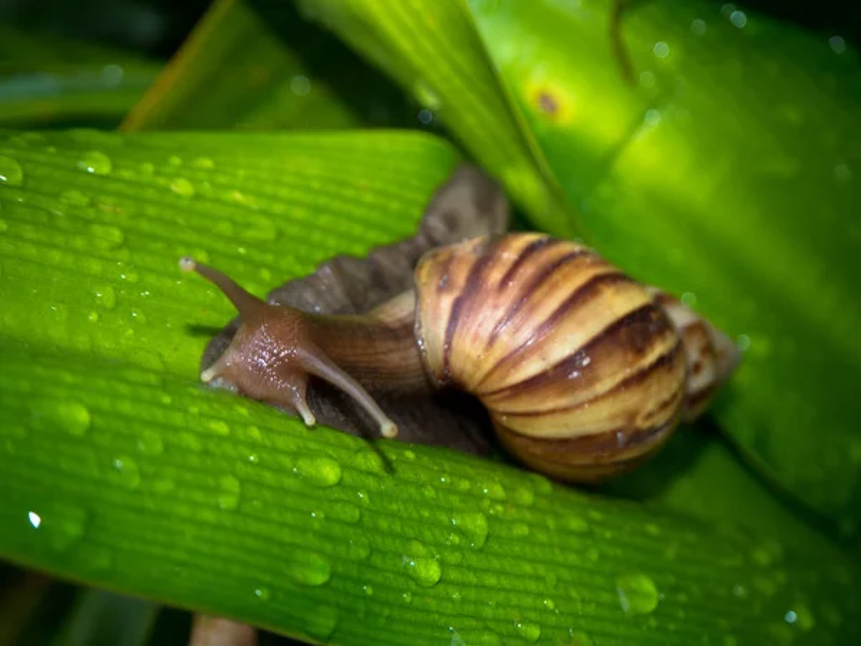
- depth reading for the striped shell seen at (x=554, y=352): 15.0cm
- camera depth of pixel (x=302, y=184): 16.0cm
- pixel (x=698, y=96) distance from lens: 17.6cm
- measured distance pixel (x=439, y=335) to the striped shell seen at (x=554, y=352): 1.5cm
